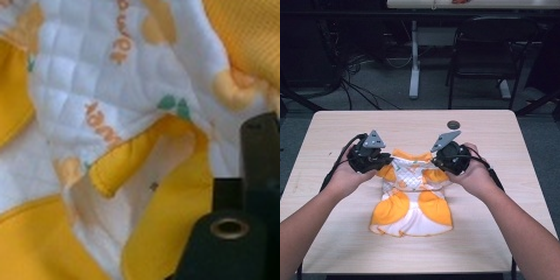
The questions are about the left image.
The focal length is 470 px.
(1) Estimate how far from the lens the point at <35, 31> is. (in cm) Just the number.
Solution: 17
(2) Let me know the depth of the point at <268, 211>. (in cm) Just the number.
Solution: 7
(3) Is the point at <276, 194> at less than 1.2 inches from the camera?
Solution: No
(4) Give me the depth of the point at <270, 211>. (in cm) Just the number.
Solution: 7
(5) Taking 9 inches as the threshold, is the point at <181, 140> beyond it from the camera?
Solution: No
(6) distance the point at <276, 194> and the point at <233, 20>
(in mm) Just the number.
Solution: 42
